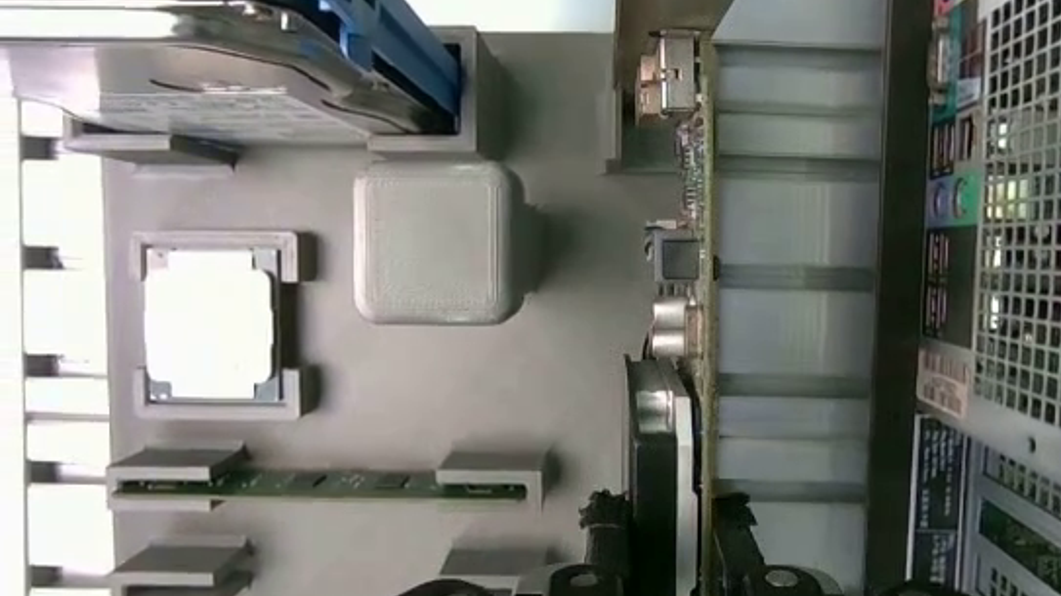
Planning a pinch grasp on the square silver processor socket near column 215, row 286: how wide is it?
0.047 m
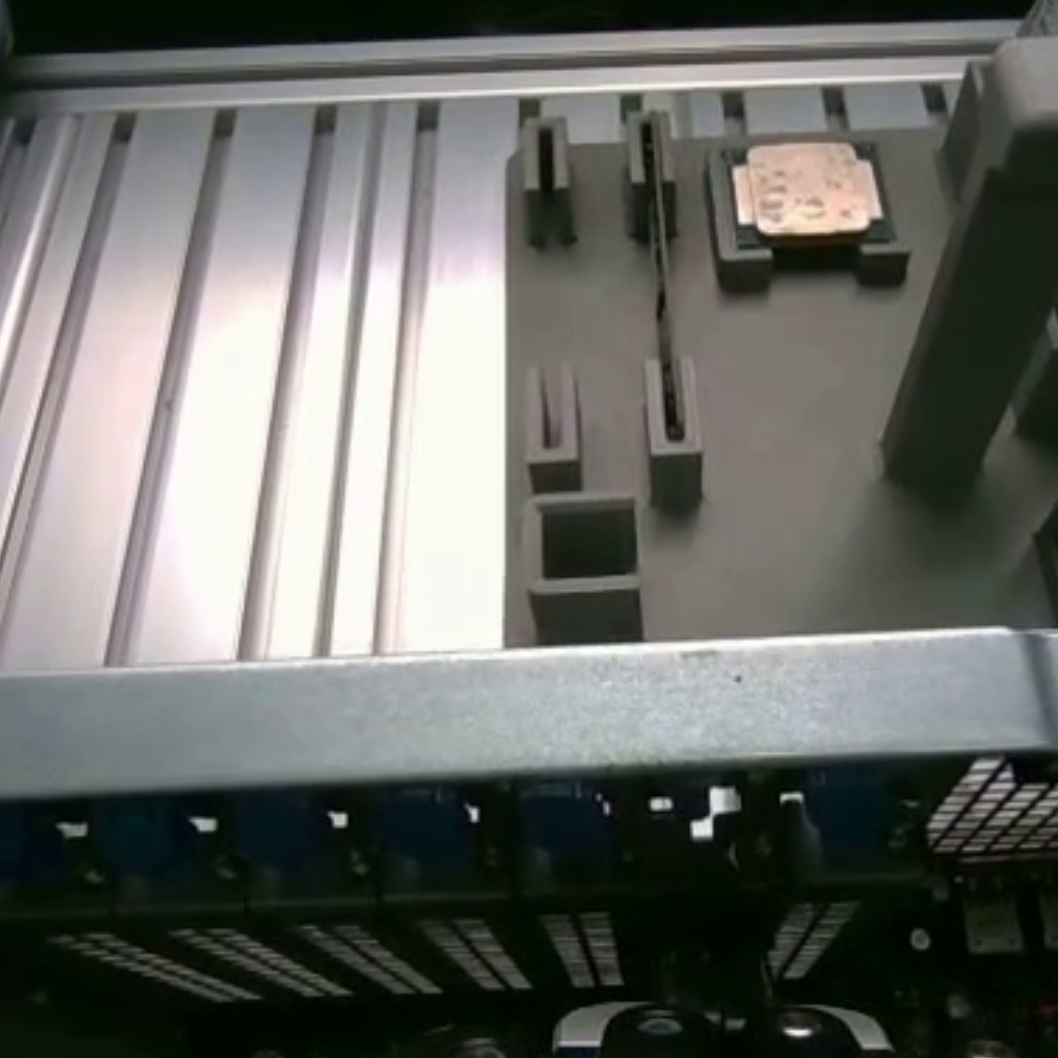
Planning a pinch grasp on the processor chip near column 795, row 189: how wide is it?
0.050 m
